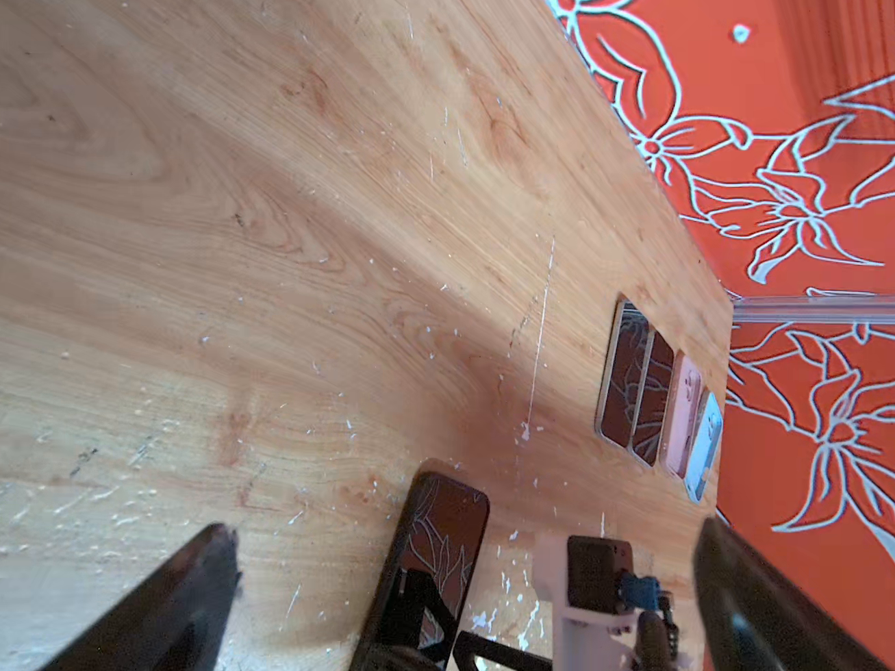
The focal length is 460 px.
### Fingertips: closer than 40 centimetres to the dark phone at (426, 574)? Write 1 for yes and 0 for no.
1

